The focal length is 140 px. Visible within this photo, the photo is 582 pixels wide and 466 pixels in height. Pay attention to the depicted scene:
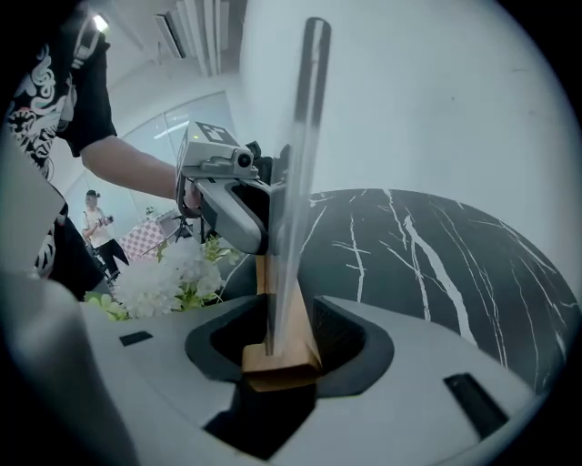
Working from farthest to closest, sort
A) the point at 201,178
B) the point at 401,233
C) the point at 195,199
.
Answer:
the point at 401,233
the point at 195,199
the point at 201,178

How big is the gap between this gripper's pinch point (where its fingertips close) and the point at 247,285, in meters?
0.077

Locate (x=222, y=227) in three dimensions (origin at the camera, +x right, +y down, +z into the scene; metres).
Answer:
(-0.060, -0.003, 0.112)

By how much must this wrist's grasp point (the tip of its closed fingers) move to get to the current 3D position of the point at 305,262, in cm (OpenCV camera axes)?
(2.5, -1.1, 7.2)

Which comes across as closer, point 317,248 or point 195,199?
point 195,199

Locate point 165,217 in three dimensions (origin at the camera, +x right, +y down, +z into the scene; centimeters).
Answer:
(-176.0, -18.3, 153.0)

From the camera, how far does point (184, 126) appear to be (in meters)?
1.609

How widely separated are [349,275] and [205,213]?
0.162 m

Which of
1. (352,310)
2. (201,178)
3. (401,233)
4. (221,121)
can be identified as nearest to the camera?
(352,310)

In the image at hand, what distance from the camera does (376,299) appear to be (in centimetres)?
10.6

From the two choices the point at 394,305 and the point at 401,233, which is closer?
the point at 394,305

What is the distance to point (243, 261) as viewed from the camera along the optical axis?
21.0cm

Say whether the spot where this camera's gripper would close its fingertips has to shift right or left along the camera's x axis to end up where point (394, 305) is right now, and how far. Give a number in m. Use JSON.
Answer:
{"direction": "right", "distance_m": 0.097}

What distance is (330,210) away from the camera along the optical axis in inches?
12.09

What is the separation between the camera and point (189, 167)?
12.7cm

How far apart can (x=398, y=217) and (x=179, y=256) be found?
32.2 centimetres

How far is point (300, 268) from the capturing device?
0.170m

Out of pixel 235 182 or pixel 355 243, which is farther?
pixel 355 243

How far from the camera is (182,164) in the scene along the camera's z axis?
12.0cm

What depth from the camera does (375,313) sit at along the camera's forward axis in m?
0.069

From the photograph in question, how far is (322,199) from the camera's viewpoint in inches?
15.37

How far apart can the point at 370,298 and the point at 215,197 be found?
170mm

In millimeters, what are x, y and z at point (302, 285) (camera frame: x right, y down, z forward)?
(12, 60, 147)

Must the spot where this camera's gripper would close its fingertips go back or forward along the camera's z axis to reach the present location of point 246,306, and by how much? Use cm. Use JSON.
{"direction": "back", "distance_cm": 2.4}

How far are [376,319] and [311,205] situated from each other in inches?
13.01

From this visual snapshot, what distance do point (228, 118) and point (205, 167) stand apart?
8.781ft

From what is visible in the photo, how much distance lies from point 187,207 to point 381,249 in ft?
0.844
